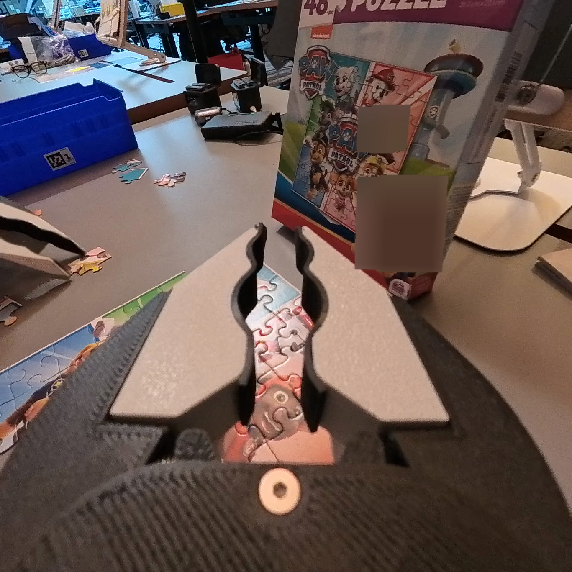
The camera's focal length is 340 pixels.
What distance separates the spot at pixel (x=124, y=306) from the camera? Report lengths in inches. 12.7 inches.
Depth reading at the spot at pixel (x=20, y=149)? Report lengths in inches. 20.4 inches.
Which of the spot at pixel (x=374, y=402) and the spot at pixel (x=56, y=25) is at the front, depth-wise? The spot at pixel (x=374, y=402).
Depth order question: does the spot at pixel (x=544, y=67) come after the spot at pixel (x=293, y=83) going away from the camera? No.
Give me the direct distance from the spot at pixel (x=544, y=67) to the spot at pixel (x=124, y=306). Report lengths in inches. 14.8 inches.
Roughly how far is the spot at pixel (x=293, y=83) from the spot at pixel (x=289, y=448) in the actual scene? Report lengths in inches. 11.8 inches.
